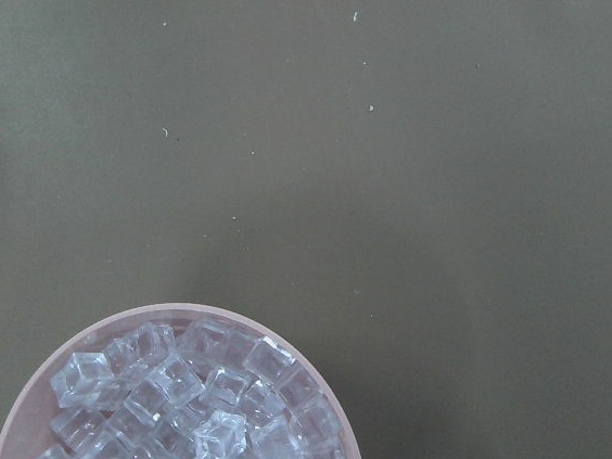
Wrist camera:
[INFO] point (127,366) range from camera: 29.1 cm
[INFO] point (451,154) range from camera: 35.4 cm
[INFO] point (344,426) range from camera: 24.8 cm
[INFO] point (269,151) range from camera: 37.1 cm
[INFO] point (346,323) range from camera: 35.0 cm
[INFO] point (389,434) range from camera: 33.7 cm
